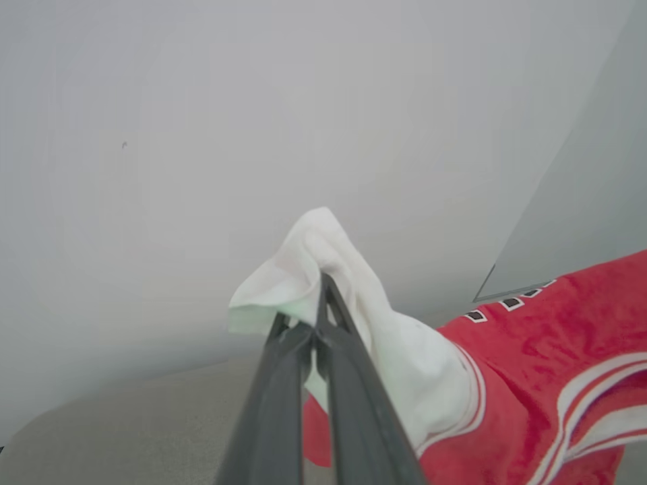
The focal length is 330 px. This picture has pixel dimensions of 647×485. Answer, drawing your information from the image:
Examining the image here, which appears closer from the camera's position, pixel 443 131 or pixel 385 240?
pixel 443 131

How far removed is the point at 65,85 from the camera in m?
0.33

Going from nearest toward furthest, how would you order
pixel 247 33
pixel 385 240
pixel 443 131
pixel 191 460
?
pixel 247 33
pixel 191 460
pixel 443 131
pixel 385 240

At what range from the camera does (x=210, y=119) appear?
1.303 ft

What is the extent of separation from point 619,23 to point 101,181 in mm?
786

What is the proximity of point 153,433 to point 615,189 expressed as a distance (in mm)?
1038

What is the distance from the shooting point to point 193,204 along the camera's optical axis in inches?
18.17

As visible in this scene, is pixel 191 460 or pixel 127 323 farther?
pixel 127 323

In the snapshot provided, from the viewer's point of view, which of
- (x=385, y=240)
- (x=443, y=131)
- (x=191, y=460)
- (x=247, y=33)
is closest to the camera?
(x=247, y=33)

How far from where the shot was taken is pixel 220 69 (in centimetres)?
36.7

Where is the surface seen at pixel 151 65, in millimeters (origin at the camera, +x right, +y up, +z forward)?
(-186, 192, 343)

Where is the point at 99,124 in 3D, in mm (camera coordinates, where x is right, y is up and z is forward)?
(-256, 135, 362)

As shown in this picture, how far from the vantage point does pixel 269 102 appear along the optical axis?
16.01 inches

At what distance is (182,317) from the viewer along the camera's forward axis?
59.3 centimetres

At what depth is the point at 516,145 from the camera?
58.4 cm

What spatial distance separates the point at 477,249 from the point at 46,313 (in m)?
0.81

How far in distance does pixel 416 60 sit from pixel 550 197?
1.550 feet

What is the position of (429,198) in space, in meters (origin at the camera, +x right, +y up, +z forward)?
(0.188, 0.079, 0.596)

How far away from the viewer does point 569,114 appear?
0.58 meters

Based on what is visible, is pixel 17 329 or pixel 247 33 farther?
pixel 17 329

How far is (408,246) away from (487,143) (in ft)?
0.75

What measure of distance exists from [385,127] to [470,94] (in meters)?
0.14

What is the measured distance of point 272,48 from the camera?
0.37 m
